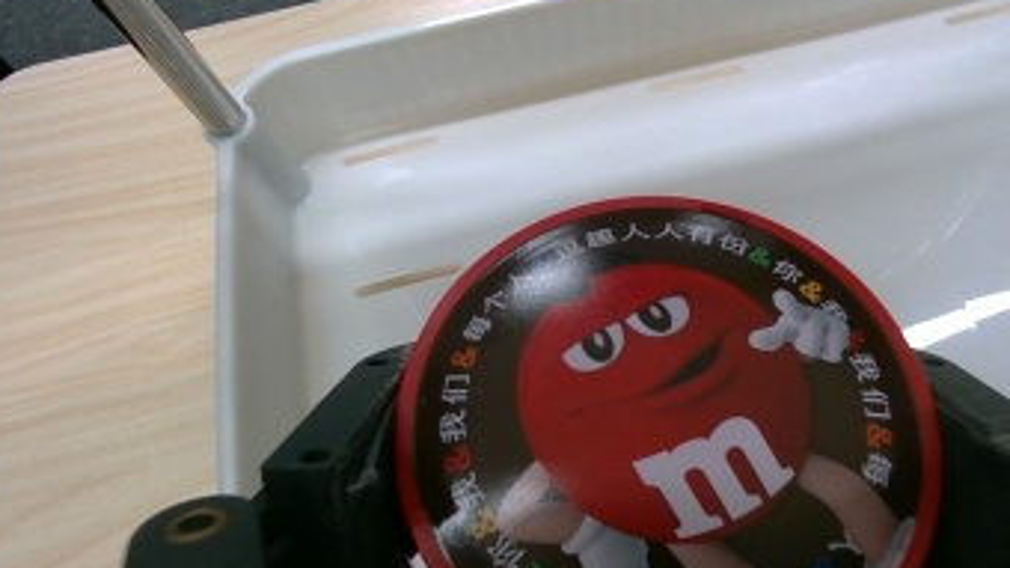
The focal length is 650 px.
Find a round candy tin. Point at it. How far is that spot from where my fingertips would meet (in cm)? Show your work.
Where the fingertips would meet: pixel (649, 379), depth: about 11.4 cm
Round candy tin: pixel (669, 441), depth: about 7.7 cm
Forward = object depth - fingertip depth = 7.7 - 11.4 = -3.7 cm
Right of the fingertips: about -0.1 cm
Down from the fingertips: about 0.5 cm
Straight-line distance = sqrt(forward^2 + right^2 + down^2) = sqrt((-3.7)^2 + (-0.1)^2 + 0.5^2) = 3.7 cm
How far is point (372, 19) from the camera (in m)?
0.304
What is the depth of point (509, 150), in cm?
22.9
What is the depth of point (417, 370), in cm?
8.2
